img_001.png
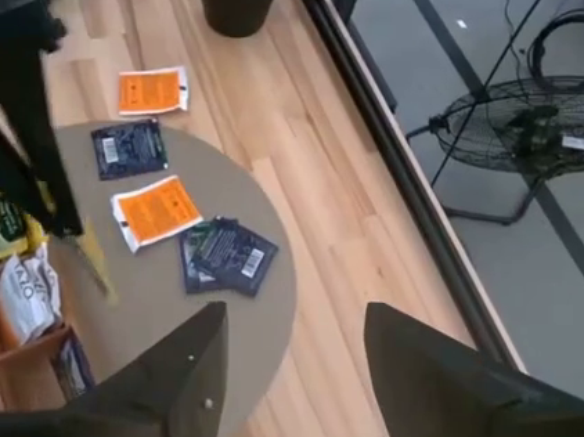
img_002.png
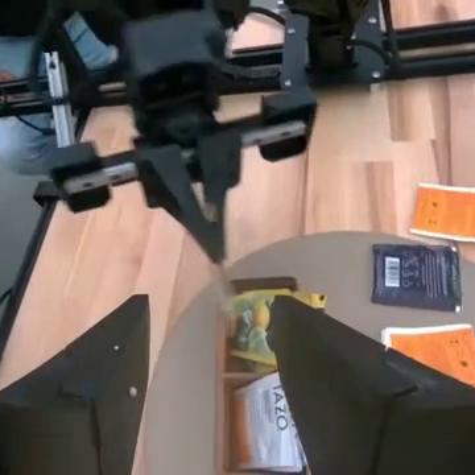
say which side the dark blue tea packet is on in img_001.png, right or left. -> Left
